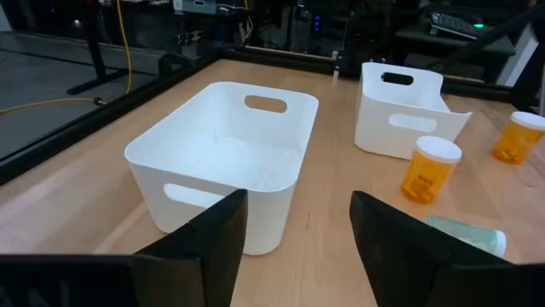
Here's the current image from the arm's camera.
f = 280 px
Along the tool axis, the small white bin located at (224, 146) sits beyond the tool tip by twenty-six centimetres.
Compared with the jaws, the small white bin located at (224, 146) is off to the left.
